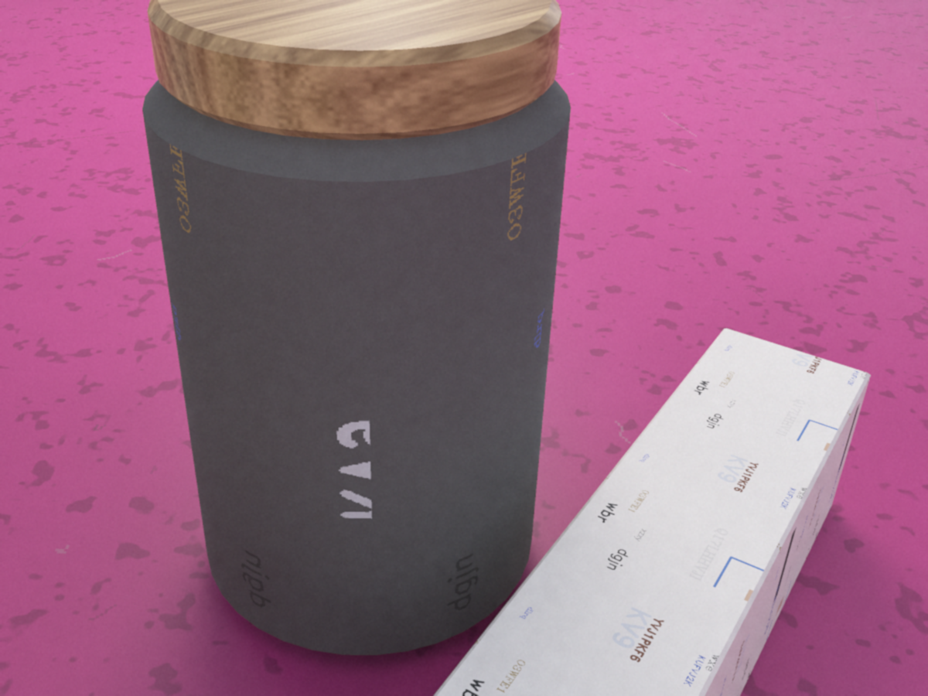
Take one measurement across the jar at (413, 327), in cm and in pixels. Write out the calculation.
Real span ≈ 7.7 cm
Endpoints: (174, 327), (551, 327)
Span in pixels = 551 − 174 = 377 px
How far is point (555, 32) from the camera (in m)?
0.185
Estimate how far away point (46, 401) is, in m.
0.317
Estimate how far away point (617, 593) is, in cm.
19.5
